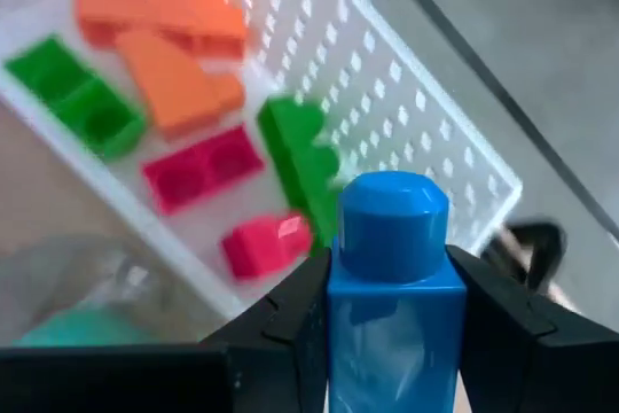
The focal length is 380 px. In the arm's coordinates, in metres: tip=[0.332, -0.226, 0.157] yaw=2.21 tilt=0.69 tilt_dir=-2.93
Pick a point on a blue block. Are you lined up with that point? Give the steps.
Blue block: at (396, 285)
Spot straight below the gripper: (298, 287)
Error right in the picture ~ -0.012 m (measured in the arm's xy plane; from this camera angle, the point appears right of the landing spot)
Error up in the picture ~ -0.006 m
Picture right, in the arm's axes = (cos(yaw), sin(yaw)) = (cos(2.21), sin(2.21)) = (-0.597, 0.803)
Picture up, in the arm's axes = (-sin(yaw), cos(yaw)) = (-0.803, -0.597)
Move = error right * picture right + error up * picture up = -0.012 * (-0.597, 0.803) + (-0.006) * (-0.803, -0.597) = (0.012, -0.006) m
Goal = tip + move = (0.332, -0.226) + (0.012, -0.006) = (0.344, -0.232) m
Distance to move = sqrt(0.012**2 + (-0.006)**2) = 0.013 m
Lined up (within 0.02 m)? 0.013 < 0.02, so yes
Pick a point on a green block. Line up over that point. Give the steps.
Green block: at (107, 124)
Spot straight below the gripper: (298, 287)
Error right in the picture ~ -0.121 m
Error up in the picture ~ 0.087 m
Picture right, in the arm's axes = (cos(yaw), sin(yaw)) = (cos(2.21), sin(2.21)) = (-0.597, 0.803)
Picture up, in the arm's axes = (-sin(yaw), cos(yaw)) = (-0.803, -0.597)
Move = error right * picture right + error up * picture up = -0.121 * (-0.597, 0.803) + 0.087 * (-0.803, -0.597) = (0.002, -0.149) m
Goal = tip + move = (0.332, -0.226) + (0.002, -0.149) = (0.334, -0.375) m
Distance to move = sqrt(0.002**2 + (-0.149)**2) = 0.149 m
Lined up already (within 0.02 m)? 0.149 >= 0.02, so no
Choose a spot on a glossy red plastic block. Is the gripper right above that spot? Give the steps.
Glossy red plastic block: at (192, 173)
Spot straight below the gripper: (298, 287)
Error right in the picture ~ -0.072 m
Error up in the picture ~ 0.061 m
Picture right, in the arm's axes = (cos(yaw), sin(yaw)) = (cos(2.21), sin(2.21)) = (-0.597, 0.803)
Picture up, in the arm's axes = (-sin(yaw), cos(yaw)) = (-0.803, -0.597)
Move = error right * picture right + error up * picture up = -0.072 * (-0.597, 0.803) + 0.061 * (-0.803, -0.597) = (-0.006, -0.094) m
Goal = tip + move = (0.332, -0.226) + (-0.006, -0.094) = (0.326, -0.320) m
Distance to move = sqrt((-0.006)**2 + (-0.094)**2) = 0.094 m
Lined up (within 0.02 m)? 0.094 >= 0.02, so no
